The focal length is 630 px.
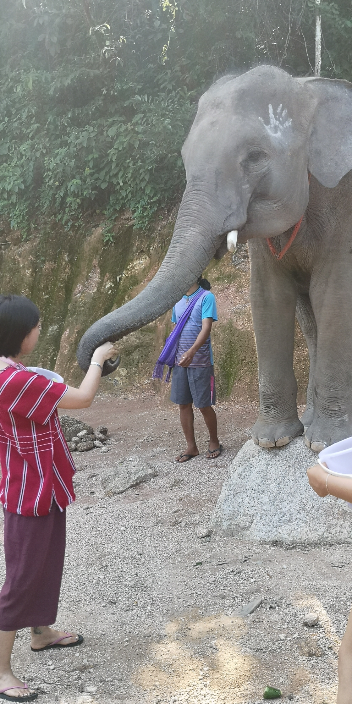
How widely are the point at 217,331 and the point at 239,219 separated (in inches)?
200

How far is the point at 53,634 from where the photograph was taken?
9.61 feet

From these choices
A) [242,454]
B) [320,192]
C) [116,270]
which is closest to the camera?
[320,192]

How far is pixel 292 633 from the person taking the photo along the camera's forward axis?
286 cm

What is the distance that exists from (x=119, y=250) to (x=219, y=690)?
28.5 ft

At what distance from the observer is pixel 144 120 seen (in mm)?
8836

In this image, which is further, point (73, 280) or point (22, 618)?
point (73, 280)

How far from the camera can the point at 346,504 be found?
3.71 m

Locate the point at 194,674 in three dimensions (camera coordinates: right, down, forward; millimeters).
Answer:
(80, 1354, 2631)

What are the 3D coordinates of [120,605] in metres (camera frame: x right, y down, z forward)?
(-0.29, 1.32, 3.27)

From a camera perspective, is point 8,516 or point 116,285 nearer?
point 8,516

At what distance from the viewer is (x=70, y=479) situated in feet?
9.02

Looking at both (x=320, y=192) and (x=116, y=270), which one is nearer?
(x=320, y=192)

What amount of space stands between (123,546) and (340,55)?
283 inches

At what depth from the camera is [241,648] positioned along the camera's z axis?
9.12 ft

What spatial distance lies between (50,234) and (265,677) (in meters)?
9.95

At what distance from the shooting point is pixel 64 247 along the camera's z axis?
11305 millimetres

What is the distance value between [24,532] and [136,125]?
25.1ft

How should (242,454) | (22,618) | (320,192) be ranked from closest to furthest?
(22,618), (320,192), (242,454)

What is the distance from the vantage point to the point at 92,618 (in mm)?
3182

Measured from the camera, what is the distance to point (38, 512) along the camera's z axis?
8.50 ft

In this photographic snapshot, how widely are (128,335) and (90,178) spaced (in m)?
2.68

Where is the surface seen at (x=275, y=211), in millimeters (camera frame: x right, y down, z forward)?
(511, -722, 3217)
